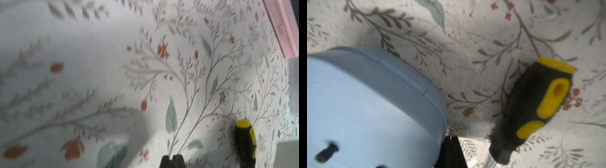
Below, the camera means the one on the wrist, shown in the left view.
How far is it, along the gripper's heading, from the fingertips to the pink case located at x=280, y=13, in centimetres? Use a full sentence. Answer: The approach depth from the fingertips to the pink case located at x=280, y=13 is about 28.3 cm.
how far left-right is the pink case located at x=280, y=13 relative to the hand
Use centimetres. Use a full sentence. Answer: To be in line with the pink case located at x=280, y=13, the fingertips should slide 25.1 cm to the right.
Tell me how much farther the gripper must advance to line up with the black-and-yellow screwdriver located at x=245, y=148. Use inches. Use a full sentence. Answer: Counting only the direction the gripper points, the black-and-yellow screwdriver located at x=245, y=148 is ahead of the jaw tips by 2.4 in.
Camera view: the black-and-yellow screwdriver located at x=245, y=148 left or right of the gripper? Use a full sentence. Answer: The black-and-yellow screwdriver located at x=245, y=148 is positioned to the gripper's right.
